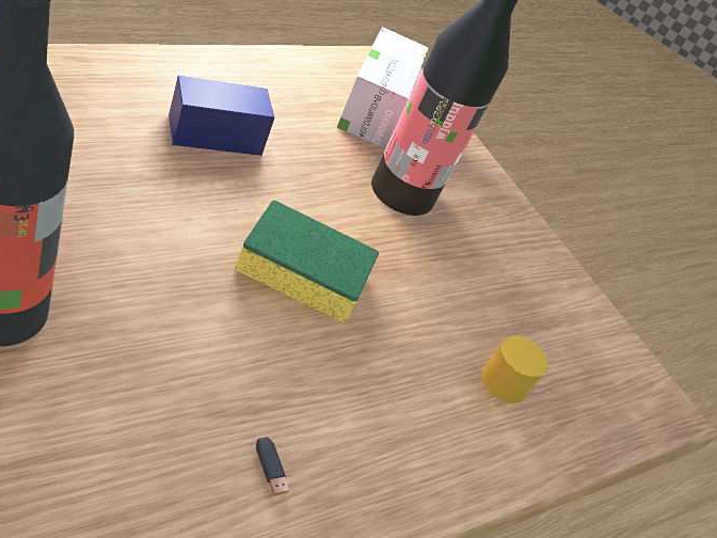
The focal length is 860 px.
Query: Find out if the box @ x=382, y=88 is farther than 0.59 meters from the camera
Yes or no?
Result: Yes.
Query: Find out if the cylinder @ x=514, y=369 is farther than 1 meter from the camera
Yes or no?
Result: No.
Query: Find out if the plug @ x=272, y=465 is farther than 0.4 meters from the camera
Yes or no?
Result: Yes.
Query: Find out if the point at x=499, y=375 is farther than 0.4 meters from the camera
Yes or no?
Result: Yes.
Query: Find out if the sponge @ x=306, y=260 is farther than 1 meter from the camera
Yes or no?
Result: No.
